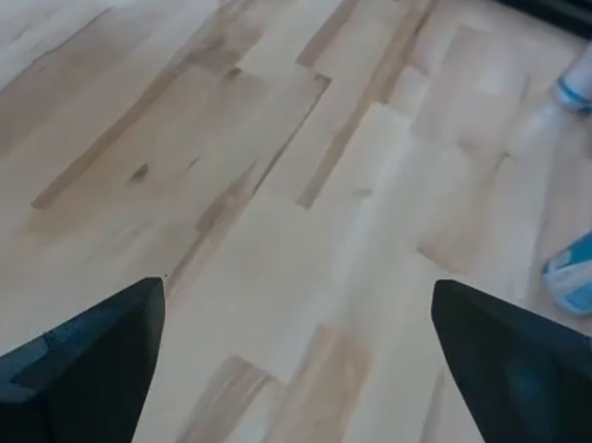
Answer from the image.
Relative to the camera, the point at column 259, row 280 sits at a depth of 0.323 metres.
Of the point at column 388, row 208 and the point at column 17, row 186, the one sitting further away is the point at column 388, row 208.
Along the camera's viewing axis, the point at column 49, row 150 is 0.339 metres out.
In this image, the depth of the point at column 6, row 104 is roughly 0.351 metres.
From where the picture was taken, the point at column 364, row 166 is about 0.402 metres away.
Measured from the camera, the point at column 559, row 203 is 0.431 metres away.
The actual distance between the point at column 259, row 280 and the point at column 388, row 208 is close to 0.129 metres.
